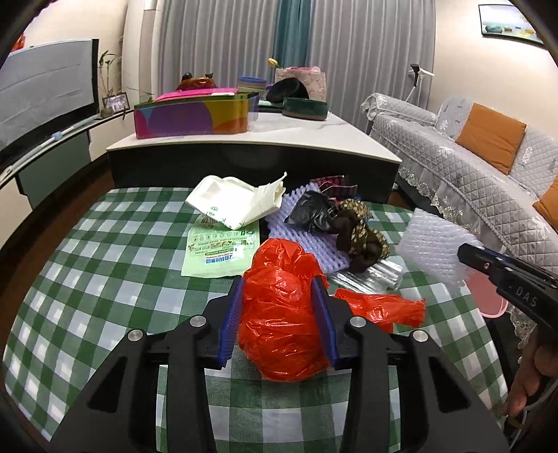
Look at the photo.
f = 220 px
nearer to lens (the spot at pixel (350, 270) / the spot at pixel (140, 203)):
The spot at pixel (350, 270)
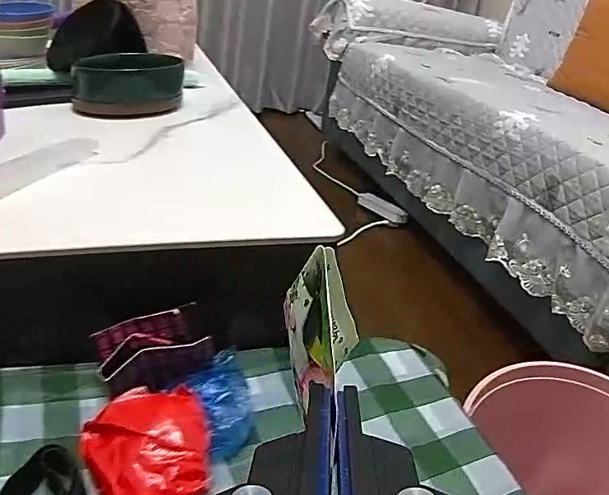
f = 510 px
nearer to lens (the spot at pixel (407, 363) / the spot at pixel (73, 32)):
The spot at pixel (407, 363)
